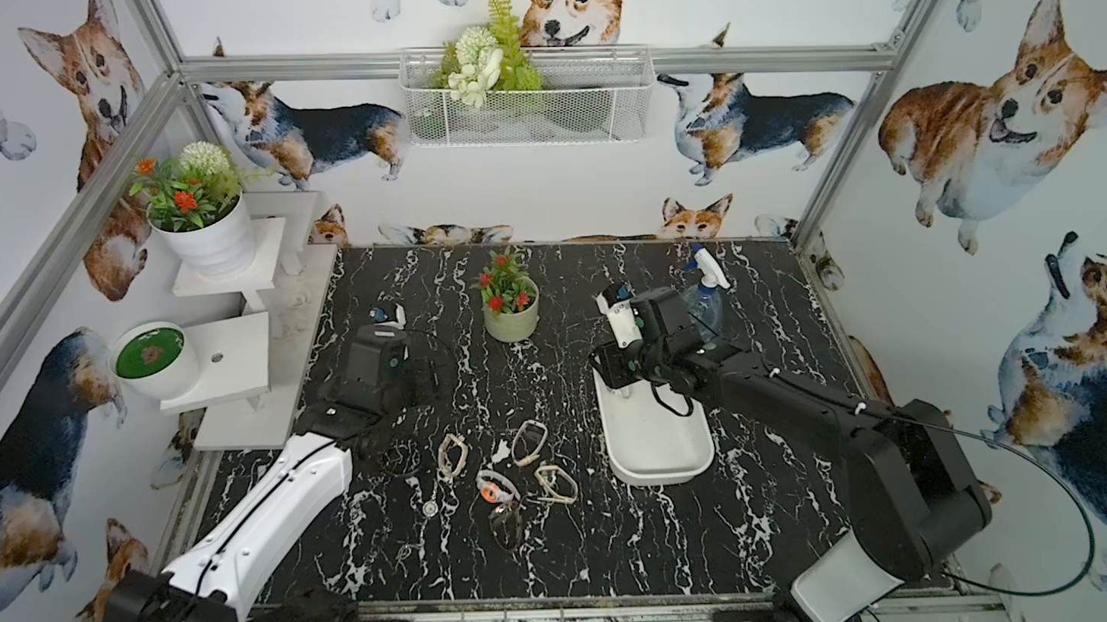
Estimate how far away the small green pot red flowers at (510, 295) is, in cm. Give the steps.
Physical span ~ 10.3 cm
Edge pixels: (481, 295), (538, 295)
Span in the image = 538 - 481 = 57 px
Focal length ~ 570 px
Depth = focal length * physical span / span in the image = 570 * 10.3 / 57 = 103.0 cm
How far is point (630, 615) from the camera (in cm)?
79.1
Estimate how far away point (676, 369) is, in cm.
68.4
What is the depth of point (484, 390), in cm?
101.7
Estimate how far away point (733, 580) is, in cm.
81.2
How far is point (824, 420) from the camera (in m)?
0.521
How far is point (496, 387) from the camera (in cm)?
101.8
